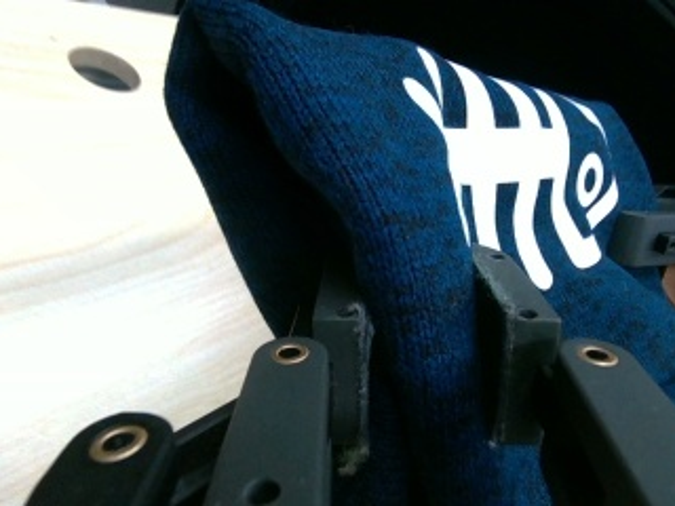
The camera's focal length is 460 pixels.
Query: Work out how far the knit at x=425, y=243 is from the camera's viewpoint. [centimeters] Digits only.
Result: 7.9
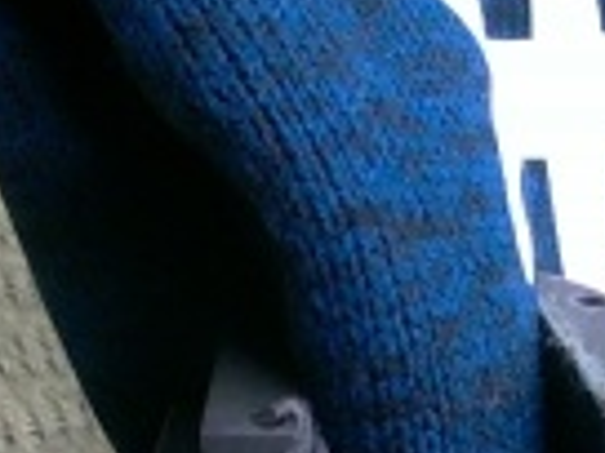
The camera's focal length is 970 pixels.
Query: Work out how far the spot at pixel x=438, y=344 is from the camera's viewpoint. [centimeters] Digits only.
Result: 8.1
